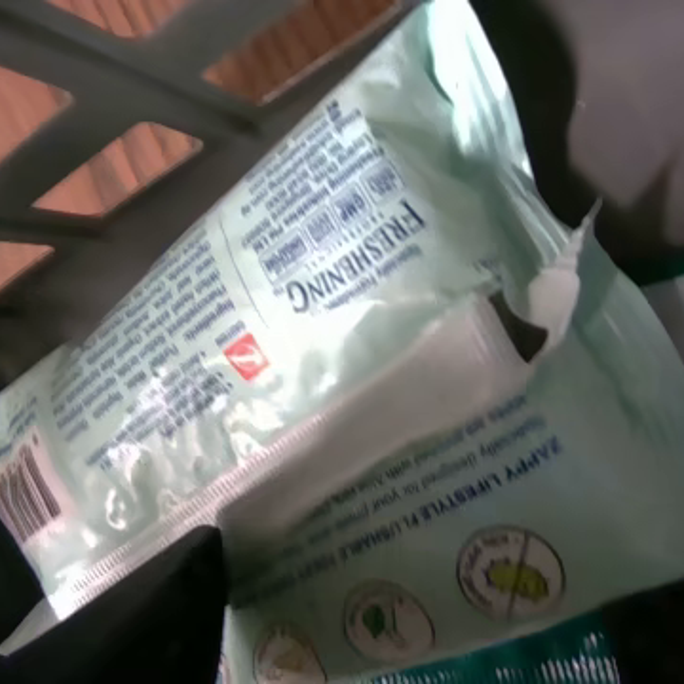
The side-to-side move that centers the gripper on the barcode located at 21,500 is 6 centimetres left.
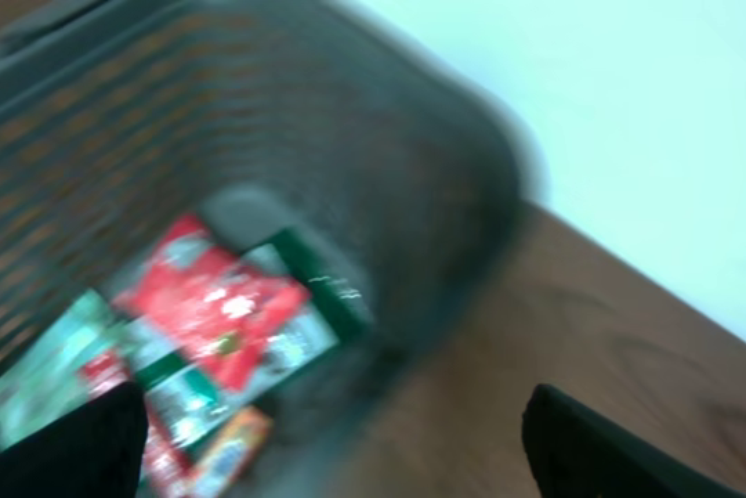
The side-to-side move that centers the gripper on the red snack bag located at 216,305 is 11 centimetres left.
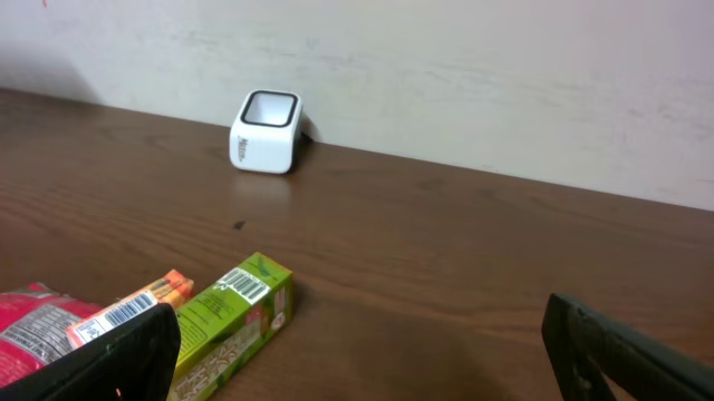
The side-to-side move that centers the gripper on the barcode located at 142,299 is 14 centimetres left.
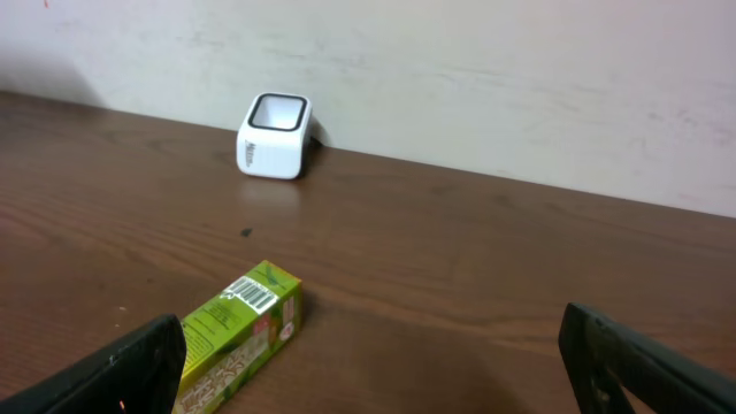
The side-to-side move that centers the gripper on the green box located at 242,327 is 7 centimetres left.
